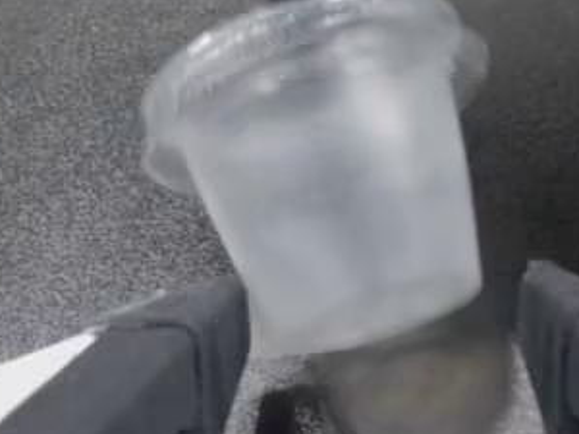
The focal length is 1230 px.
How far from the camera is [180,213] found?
0.623 ft

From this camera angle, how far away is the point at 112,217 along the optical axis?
194 mm

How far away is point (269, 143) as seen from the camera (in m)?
0.128

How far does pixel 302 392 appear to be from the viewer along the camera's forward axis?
0.546 feet

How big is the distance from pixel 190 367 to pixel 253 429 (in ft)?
0.211

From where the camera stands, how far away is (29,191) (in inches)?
7.95

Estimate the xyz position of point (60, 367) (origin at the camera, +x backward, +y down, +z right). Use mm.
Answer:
(-94, 11, -17)

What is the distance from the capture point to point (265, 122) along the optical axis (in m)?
0.128

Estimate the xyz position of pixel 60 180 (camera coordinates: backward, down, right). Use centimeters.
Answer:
(-20.1, -0.6, -3.7)

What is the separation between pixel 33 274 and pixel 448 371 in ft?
0.226

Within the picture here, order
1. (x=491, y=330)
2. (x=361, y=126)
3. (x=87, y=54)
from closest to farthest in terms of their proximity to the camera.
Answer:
1. (x=361, y=126)
2. (x=491, y=330)
3. (x=87, y=54)

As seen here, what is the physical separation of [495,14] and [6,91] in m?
0.084

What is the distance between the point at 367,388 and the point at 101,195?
0.191ft

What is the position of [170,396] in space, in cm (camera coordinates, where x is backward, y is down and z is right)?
(-9.7, 1.4, -0.9)

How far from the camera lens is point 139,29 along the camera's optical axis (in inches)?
8.44

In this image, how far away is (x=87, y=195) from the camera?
198 mm

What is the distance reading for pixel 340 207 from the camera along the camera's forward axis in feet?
0.420

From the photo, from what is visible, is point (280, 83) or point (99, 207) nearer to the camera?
point (280, 83)

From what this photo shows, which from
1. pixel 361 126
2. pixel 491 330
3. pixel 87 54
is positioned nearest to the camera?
pixel 361 126

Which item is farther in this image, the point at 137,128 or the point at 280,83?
the point at 137,128

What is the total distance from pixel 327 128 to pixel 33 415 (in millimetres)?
54

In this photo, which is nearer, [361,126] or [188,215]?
[361,126]

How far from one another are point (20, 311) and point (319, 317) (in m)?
0.073
